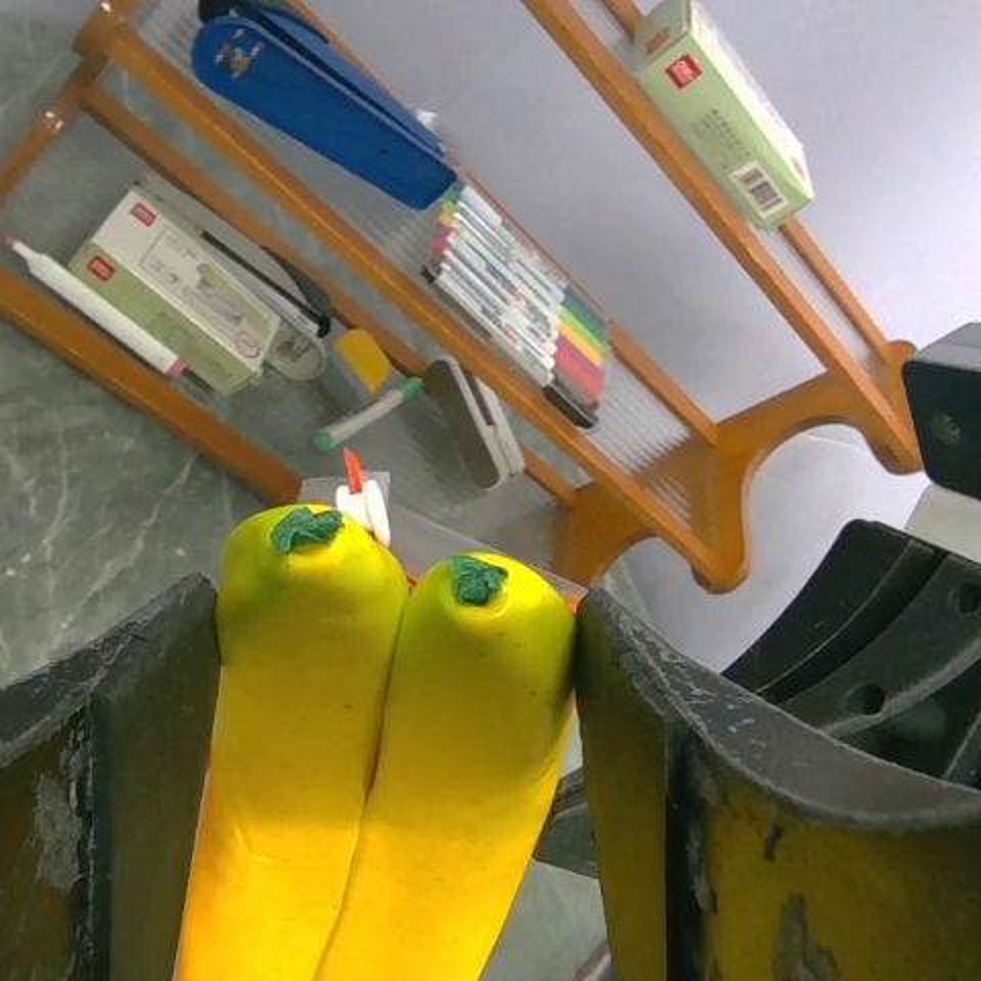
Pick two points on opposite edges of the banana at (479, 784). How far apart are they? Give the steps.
Real size: about 2.8 cm
Opposite edges: (379, 760), (550, 801)
Apparent size = sqrt((550 - 379)^2 + (801 - 760)^2) = 176 px
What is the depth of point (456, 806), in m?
0.137
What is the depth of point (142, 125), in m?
0.557
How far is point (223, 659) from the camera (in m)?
0.132
